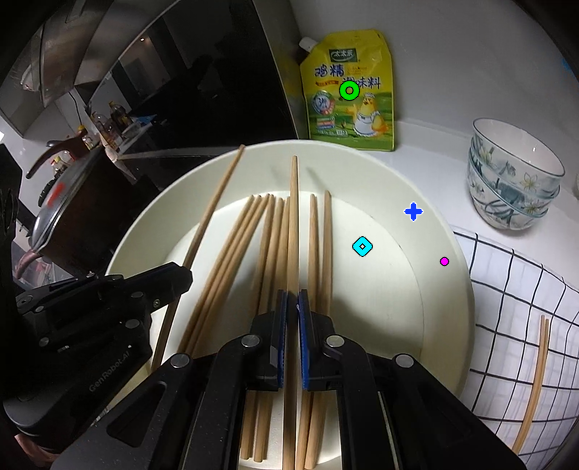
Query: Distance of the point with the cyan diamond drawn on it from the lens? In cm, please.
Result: 18
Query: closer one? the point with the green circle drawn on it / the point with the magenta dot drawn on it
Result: point with the magenta dot drawn on it
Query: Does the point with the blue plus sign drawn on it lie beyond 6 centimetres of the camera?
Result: yes
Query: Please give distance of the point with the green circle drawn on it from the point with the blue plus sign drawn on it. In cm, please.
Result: 21
